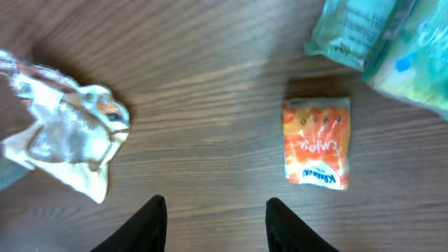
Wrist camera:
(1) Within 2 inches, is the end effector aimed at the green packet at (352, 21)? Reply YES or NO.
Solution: NO.
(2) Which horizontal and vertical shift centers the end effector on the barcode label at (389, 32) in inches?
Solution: 3.6 inches right, then 2.6 inches up.
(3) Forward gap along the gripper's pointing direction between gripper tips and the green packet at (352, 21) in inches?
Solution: 3.3 inches.
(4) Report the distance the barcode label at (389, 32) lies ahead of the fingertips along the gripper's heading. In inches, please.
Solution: 2.5 inches.
